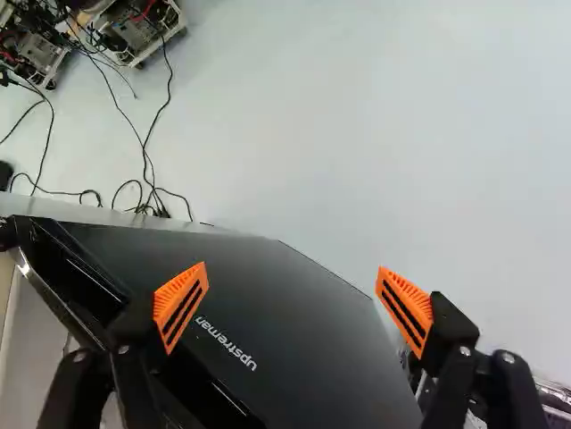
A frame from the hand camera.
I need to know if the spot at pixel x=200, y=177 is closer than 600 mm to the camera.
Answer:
No.
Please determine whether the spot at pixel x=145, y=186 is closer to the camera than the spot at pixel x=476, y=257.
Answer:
No.
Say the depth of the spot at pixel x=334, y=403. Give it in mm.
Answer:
187 mm.
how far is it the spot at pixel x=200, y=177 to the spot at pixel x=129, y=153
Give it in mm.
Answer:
536 mm.
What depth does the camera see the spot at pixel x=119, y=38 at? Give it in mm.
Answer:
1132 mm.
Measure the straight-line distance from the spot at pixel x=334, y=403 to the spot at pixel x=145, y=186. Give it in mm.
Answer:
1376 mm.
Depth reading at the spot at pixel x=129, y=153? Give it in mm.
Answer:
1246 mm.
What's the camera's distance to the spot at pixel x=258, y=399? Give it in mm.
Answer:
154 mm.
